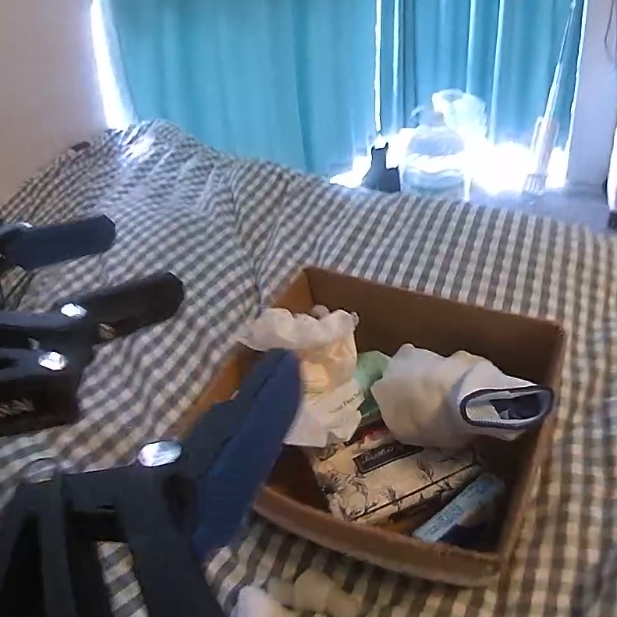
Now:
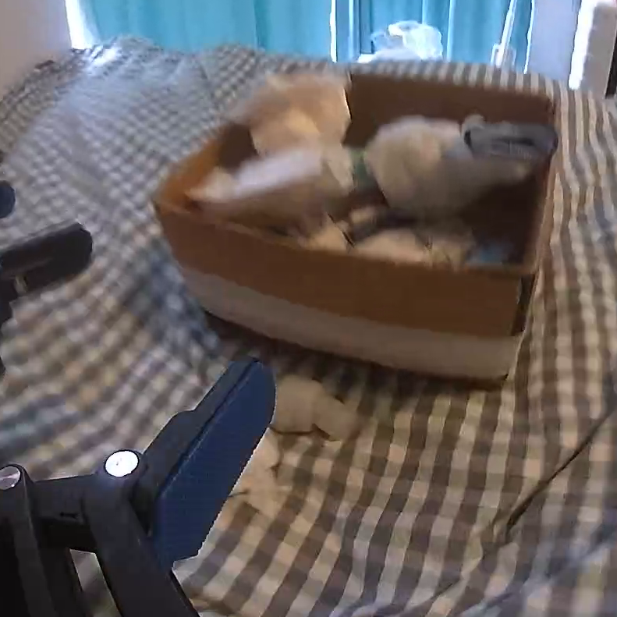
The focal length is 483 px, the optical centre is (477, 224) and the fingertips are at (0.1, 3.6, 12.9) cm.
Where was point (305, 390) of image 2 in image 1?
[319, 585]
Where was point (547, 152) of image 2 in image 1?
[541, 420]
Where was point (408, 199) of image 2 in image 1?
[411, 437]
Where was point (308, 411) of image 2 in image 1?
[322, 600]
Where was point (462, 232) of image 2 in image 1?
[465, 456]
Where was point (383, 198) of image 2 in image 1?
[389, 431]
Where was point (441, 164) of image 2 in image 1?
[442, 412]
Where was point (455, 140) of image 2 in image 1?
[455, 391]
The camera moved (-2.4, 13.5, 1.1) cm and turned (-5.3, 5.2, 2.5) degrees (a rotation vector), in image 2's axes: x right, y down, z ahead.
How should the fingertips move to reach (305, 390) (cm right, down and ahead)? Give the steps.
Match in image 1: (319, 585)
Lens distortion: too large to triangulate
Estimated depth ≈ 24.5 cm
Right of the camera ≈ -9.5 cm
Down from the camera ≈ 9.2 cm
From the fingertips = (right, down, depth) − fingertips = (-9.5, 9.2, 24.5) − (0.1, 3.6, 12.9) = (-9.6, 5.6, 11.6) cm
Between the fingers? no
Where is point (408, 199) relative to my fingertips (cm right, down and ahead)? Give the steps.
Match in image 1: (411, 437)
Lens distortion: too large to triangulate
Estimated depth ≈ 30.0 cm
Right of the camera = (x − centre x) × depth / focal length = (408 − 477) × 30.0 / 483 = -4.3 cm
Down from the camera = (y − centre y) × depth / focal length = (199 − 224) × 30.0 / 483 = -1.6 cm
From the fingertips = (right, down, depth) − fingertips = (-4.3, -1.6, 30.0) − (0.1, 3.6, 12.9) = (-4.4, -5.2, 17.1) cm
Between the fingers? no
